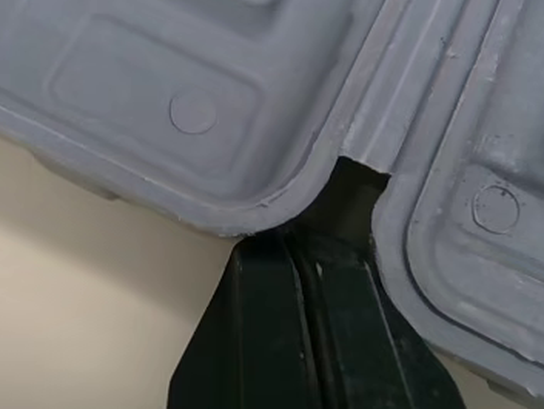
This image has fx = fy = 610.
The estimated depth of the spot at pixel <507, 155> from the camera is 10.1cm.
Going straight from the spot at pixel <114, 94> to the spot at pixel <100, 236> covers 2.4cm.
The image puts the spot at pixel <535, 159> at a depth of 10.1cm.
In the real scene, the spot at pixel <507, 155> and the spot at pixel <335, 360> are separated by 5.4cm, point to point.
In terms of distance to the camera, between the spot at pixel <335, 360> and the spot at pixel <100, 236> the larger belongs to the spot at pixel <100, 236>.
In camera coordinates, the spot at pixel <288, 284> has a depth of 7.7cm.
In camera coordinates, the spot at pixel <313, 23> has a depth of 10.5cm.
